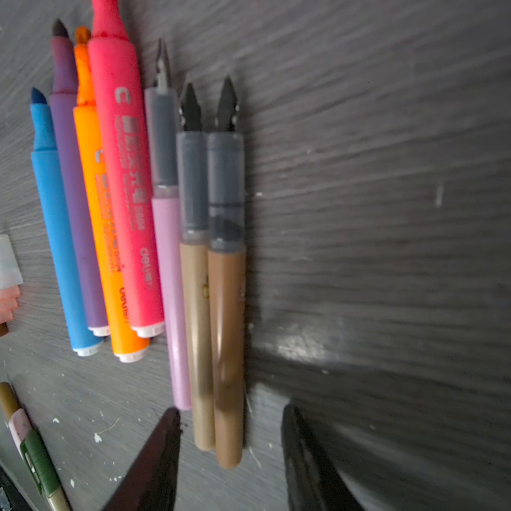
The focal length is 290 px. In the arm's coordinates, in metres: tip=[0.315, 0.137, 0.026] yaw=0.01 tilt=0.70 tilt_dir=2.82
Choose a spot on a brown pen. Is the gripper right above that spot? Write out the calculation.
Brown pen: pixel (224, 142)
Going straight down, the gripper lands at: (240, 411)
Error right in the image ≈ -0.005 m
Error up in the image ≈ 0.081 m
Image right, in the arm's axes = (cos(yaw), sin(yaw)) = (cos(0.01), sin(0.01)) = (1.000, 0.010)
Image up, in the arm's axes = (-sin(yaw), cos(yaw)) = (-0.010, 1.000)
Move = error right × image right + error up × image up = -0.005 × (1.000, 0.010) + 0.081 × (-0.010, 1.000) = (-0.006, 0.081) m
Goal = tip + move = (0.315, 0.137) + (-0.006, 0.081) = (0.309, 0.218) m
Distance to move = √((-0.006)² + 0.081²) = 0.081 m
Lined up (within 0.02 m)? 0.081 ≥ 0.02, so no
